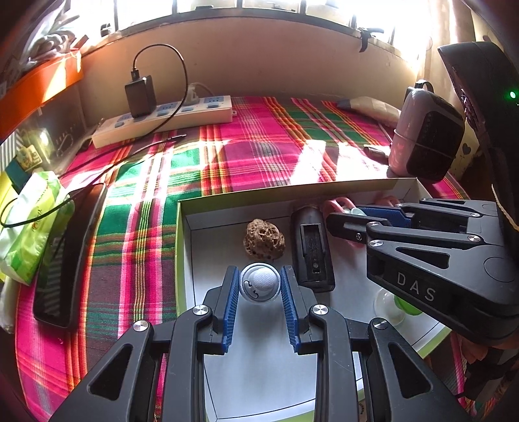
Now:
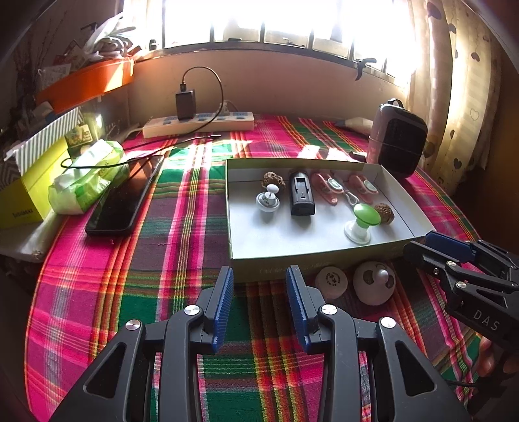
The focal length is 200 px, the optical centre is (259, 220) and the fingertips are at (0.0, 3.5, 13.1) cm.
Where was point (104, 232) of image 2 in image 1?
[51, 323]
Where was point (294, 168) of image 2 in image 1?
[297, 201]
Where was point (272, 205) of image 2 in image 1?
[265, 298]
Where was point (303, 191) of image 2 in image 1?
[316, 258]
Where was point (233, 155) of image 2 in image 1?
[201, 171]
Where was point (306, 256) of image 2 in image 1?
out of view
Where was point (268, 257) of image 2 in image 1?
out of view
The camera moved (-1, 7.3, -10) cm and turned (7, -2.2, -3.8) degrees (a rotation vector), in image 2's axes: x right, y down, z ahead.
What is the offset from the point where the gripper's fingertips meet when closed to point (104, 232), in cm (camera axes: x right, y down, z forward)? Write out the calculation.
In image 1: (51, 323)
Lens distortion: too large to triangulate
Depth by eye ~ 17.5 cm
Right of the camera ~ -17.3 cm
Down from the camera ~ 1.3 cm
Offset = (right, down, depth) - fingertips = (-17.3, 1.3, 17.5) - (0.0, 3.5, 13.1) = (-17.3, -2.2, 4.4) cm
Between the fingers? no
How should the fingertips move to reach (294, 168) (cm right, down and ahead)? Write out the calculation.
In image 1: (297, 201)
Lens distortion: small
Corrected for the turn = (297, 201) rotated by (-7, 2.2, 3.8) degrees = (305, 228)
Parallax in y = 228 - 168 = 60 px
Pixels from centre = 228 - 220 = 8 px
Depth = (focal length * move down - pixels from centre * move ahead) / parallax = (200 * 7.3 - 8 * (-10)) / 60 = (1460 - (-80)) / 60 = 1540 / 60 = 25.7 cm
Right of the camera ~ 4.7 cm
Down from the camera ~ -6.9 cm
Offset = (right, down, depth) - fingertips = (4.7, -6.9, 25.7) - (0.0, 3.5, 13.1) = (4.7, -10.4, 12.6) cm
Between the fingers? no
